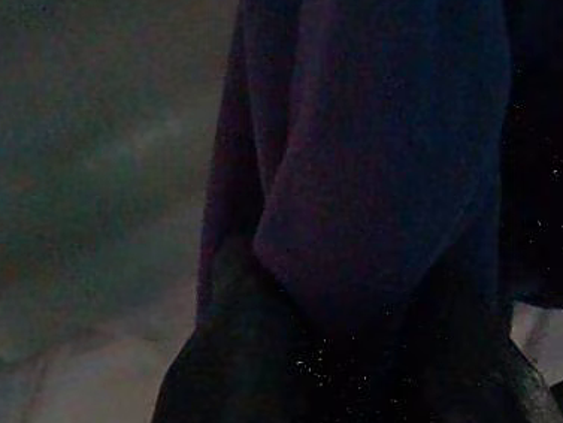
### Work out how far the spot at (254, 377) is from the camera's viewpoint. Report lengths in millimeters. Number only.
58

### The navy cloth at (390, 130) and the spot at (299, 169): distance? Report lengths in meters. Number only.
0.010

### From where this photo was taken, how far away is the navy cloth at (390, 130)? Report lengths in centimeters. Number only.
6.0

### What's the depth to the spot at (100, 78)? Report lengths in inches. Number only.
20.9

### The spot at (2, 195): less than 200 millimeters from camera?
no

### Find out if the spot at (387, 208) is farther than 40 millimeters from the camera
yes

